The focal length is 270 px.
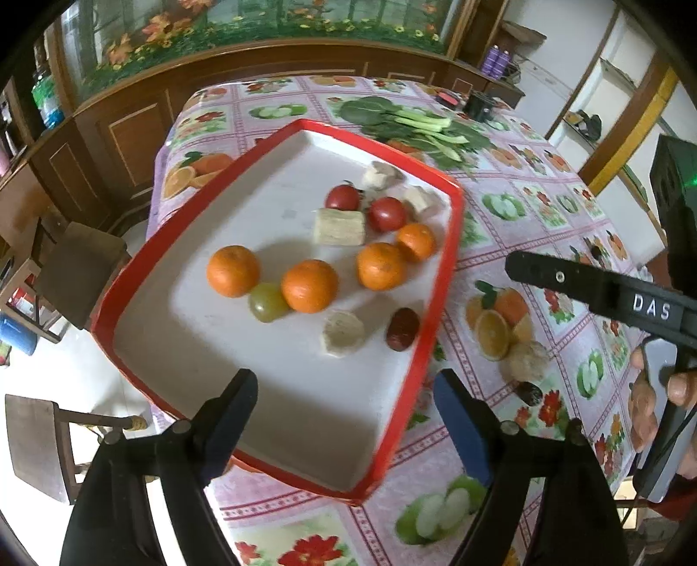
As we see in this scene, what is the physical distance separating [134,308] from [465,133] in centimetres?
50.3

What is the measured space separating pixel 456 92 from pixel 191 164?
0.635 m

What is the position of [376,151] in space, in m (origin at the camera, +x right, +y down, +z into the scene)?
(0.034, -0.160, 0.255)

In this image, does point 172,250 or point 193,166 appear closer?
point 172,250

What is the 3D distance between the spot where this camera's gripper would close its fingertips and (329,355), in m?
0.041

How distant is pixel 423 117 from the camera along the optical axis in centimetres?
31.4

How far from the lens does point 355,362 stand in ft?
0.567

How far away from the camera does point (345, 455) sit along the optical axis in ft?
0.477

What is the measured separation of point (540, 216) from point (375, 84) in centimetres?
38.9

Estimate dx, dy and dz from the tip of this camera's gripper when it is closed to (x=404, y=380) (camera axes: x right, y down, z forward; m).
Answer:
(0.038, 0.016, 0.031)

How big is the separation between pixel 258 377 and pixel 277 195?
6.29 inches

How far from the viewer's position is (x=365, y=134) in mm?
308

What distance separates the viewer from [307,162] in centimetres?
25.5

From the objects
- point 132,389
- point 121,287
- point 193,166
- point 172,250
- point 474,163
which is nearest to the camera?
point 121,287

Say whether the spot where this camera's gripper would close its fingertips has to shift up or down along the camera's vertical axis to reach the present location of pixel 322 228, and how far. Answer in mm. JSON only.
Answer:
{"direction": "up", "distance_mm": 86}

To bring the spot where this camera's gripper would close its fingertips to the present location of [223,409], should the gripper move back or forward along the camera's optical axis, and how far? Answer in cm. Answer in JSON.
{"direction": "back", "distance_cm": 5.0}

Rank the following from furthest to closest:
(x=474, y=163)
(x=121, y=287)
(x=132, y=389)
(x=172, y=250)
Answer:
(x=132, y=389) > (x=474, y=163) > (x=172, y=250) > (x=121, y=287)

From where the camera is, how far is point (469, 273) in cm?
23.3

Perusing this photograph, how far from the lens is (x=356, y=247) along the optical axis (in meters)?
0.213

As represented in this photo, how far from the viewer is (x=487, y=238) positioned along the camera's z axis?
0.850 feet

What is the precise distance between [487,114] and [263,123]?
0.465 m

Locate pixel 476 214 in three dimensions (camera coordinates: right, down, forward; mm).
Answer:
(154, -99, 273)

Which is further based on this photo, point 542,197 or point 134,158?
point 134,158

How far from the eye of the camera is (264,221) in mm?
209

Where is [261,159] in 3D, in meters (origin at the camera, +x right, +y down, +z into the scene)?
(-0.082, -0.139, 0.230)

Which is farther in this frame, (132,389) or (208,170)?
(132,389)

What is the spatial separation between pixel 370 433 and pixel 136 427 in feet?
3.102
